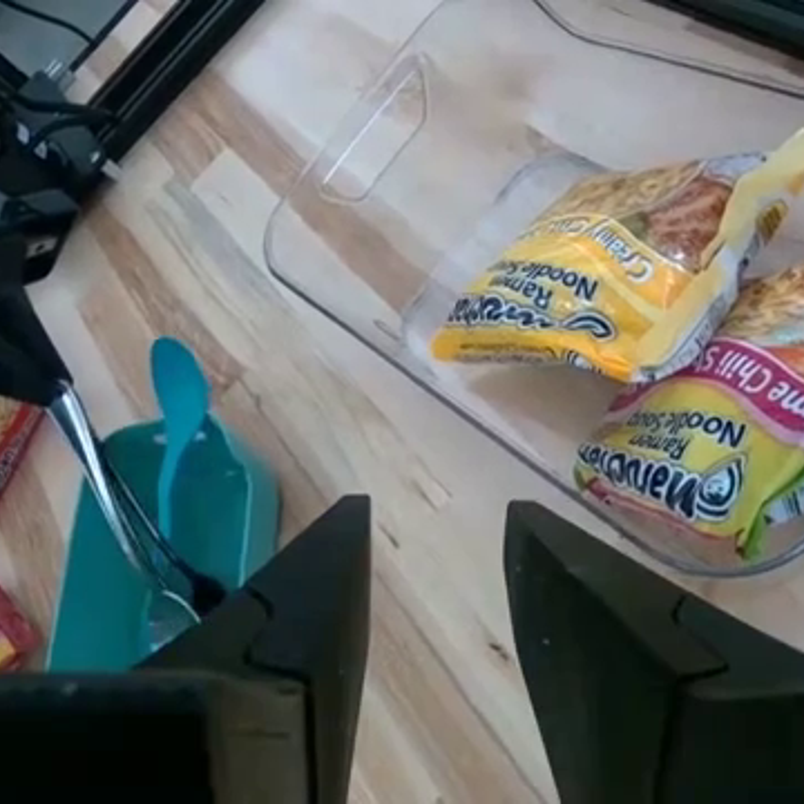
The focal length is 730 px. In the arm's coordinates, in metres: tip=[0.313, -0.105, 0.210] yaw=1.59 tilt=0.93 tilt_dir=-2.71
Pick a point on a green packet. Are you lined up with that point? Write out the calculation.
Green packet: pixel (798, 383)
Spot straight below the gripper: (667, 675)
Offset right in the picture ≈ 0.063 m
Offset up in the picture ≈ 0.071 m
Picture right, in the arm's axes = (cos(yaw), sin(yaw)) = (cos(1.59), sin(1.59)) = (-0.019, 1.000)
Picture up, in the arm's axes = (-sin(yaw), cos(yaw)) = (-1.000, -0.019)
Move = offset right × picture right + offset up × picture up = 0.063 × (-0.019, 1.000) + 0.071 × (-1.000, -0.019) = (-0.072, 0.062) m
Goal = tip + move = (0.313, -0.105) + (-0.072, 0.062) = (0.241, -0.043) m
Length of the move = √((-0.072)² + 0.062²) = 0.095 m
Lined up (within 0.02 m)? 0.095 ≥ 0.02, so no
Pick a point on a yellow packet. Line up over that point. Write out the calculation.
Yellow packet: pixel (621, 264)
Spot straight below the gripper: (667, 675)
Offset right in the picture ≈ 0.020 m (measured in the arm's xy plane; from this camera angle, the point appears left of the landing spot)
Offset up in the picture ≈ 0.136 m
Picture right, in the arm's axes = (cos(yaw), sin(yaw)) = (cos(1.59), sin(1.59)) = (-0.019, 1.000)
Picture up, in the arm's axes = (-sin(yaw), cos(yaw)) = (-1.000, -0.019)
Move = offset right × picture right + offset up × picture up = 0.020 × (-0.019, 1.000) + 0.136 × (-1.000, -0.019) = (-0.136, 0.017) m
Goal = tip + move = (0.313, -0.105) + (-0.136, 0.017) = (0.177, -0.088) m
Length of the move = √((-0.136)² + 0.017²) = 0.137 m
Lined up before moving (within 0.02 m)? 0.137 ≥ 0.02, so no
